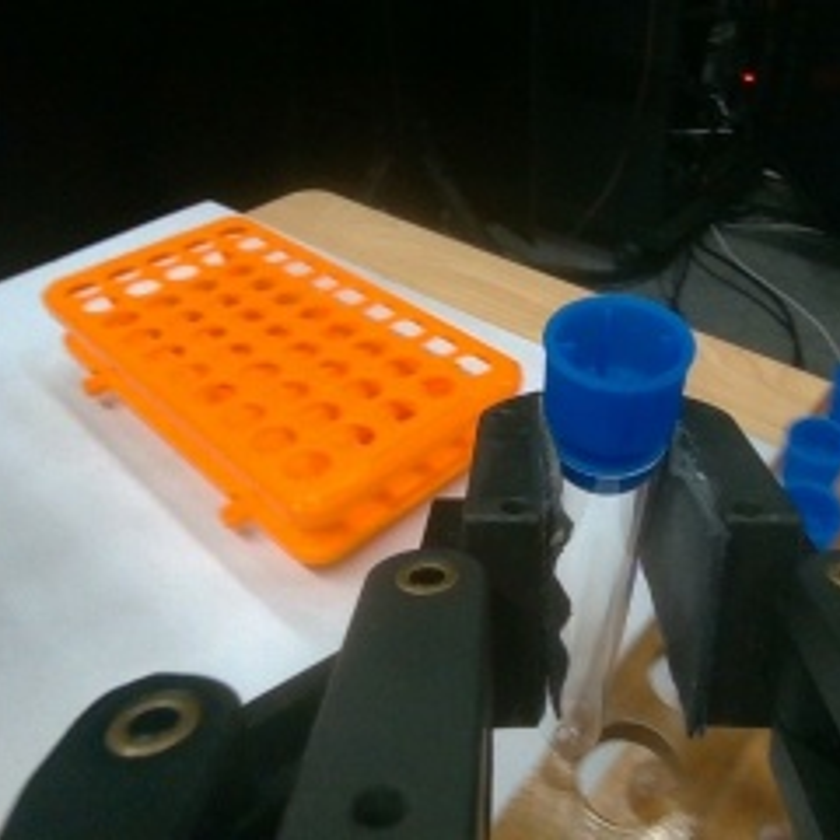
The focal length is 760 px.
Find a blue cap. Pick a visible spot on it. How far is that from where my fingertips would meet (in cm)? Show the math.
Where the fingertips would meet: pixel (583, 463), depth ≈ 11.2 cm
Blue cap: pixel (621, 341), depth ≈ 7.3 cm
Forward = object depth − fingertip depth = 7.3 − 11.2 = -3.9 cm
Right of the fingertips ≈ 0.1 cm
Down from the fingertips ≈ -1.4 cm
Distance = √(forward² + right² + down²) = √((-3.9)² + 0.1² + (-1.4)²) = 4.1 cm
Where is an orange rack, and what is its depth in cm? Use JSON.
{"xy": [316, 393], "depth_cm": 32.7}
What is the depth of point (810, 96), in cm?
175.6
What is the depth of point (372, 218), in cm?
61.7
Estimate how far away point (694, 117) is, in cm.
171.2
